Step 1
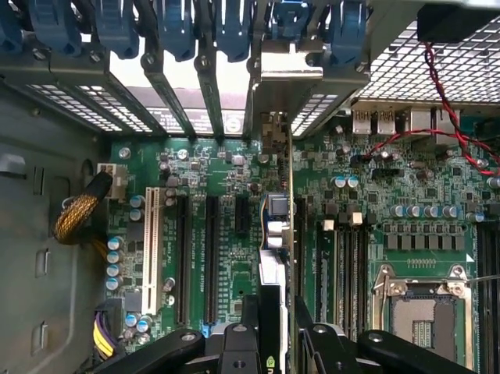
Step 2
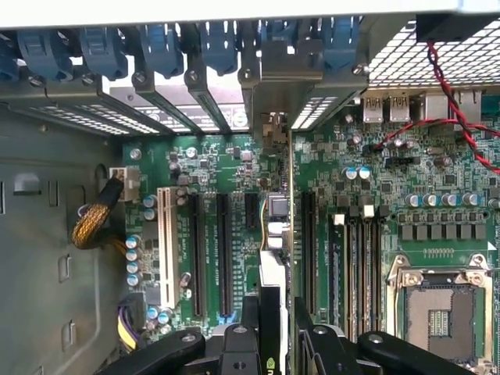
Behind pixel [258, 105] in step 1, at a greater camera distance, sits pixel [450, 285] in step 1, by 7.9 centimetres.
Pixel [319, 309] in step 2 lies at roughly 22.7 centimetres from the camera.
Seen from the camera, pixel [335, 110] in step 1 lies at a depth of 16.2 centimetres.
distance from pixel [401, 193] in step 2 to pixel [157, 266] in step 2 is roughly 18.9 centimetres
